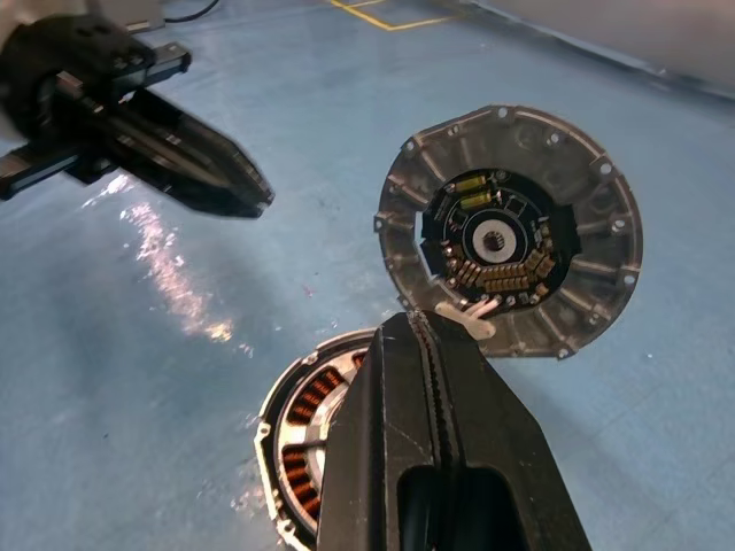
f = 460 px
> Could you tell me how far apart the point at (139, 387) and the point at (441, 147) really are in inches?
My estimate is 7.1 in.
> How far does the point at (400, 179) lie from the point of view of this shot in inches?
Approximately 6.7 in.
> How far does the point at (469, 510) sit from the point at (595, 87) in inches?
They're about 22.9 in apart.
